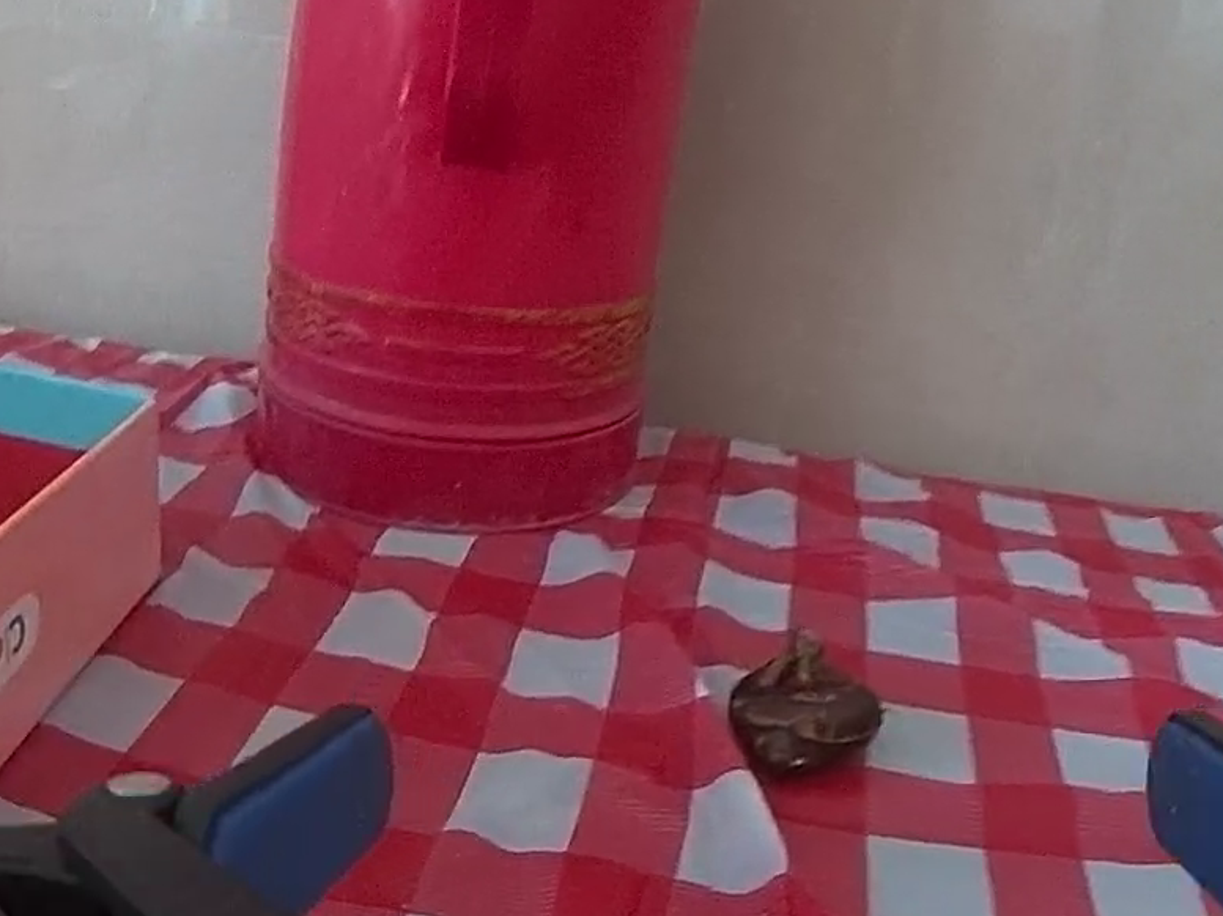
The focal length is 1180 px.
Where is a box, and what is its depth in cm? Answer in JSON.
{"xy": [16, 617], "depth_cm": 22.2}
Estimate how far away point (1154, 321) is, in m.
0.516
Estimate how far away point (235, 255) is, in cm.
50.6
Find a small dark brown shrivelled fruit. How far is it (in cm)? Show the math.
Pixel: (803, 715)
Endpoints: (748, 762), (848, 672)
Size in pixels = √((848 - 748)² + (762 - 672)²) = 135 px
True size ≈ 3.5 cm
Distance from the camera = focal length × true size / size in pixels = 1180 × 3.5 / 135 = 30.6 cm
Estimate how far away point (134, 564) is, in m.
0.293
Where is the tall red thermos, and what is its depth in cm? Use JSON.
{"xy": [504, 35], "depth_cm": 32.6}
